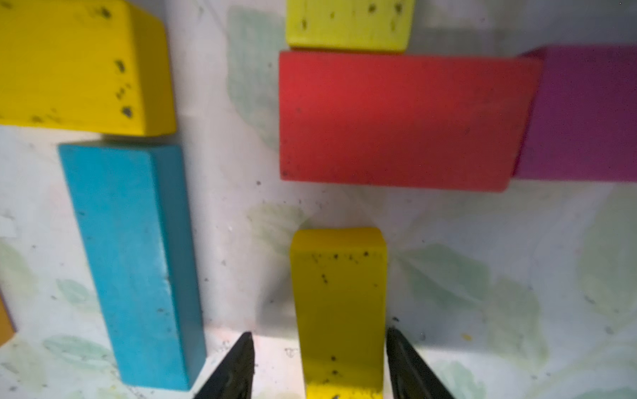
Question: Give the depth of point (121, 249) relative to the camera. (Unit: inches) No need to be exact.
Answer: 3 inches

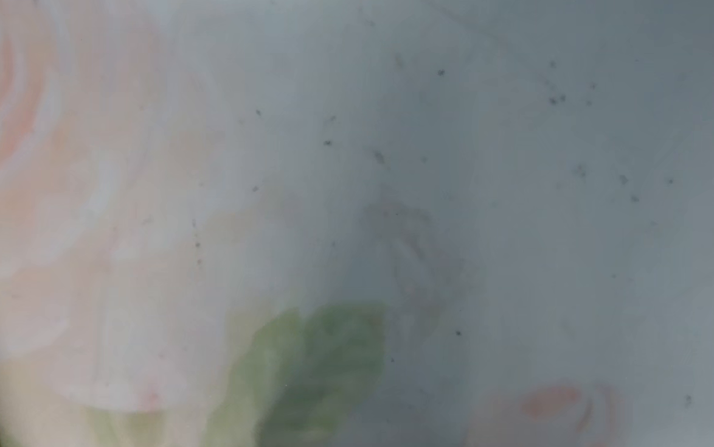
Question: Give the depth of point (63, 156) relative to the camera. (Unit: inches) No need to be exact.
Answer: 3 inches

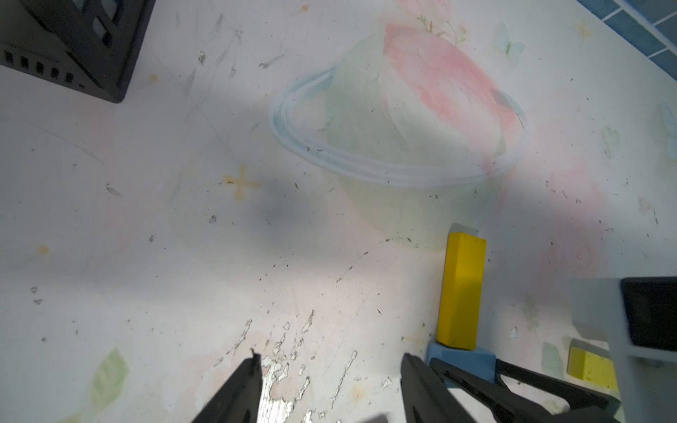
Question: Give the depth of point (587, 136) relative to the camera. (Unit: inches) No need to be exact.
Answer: 12 inches

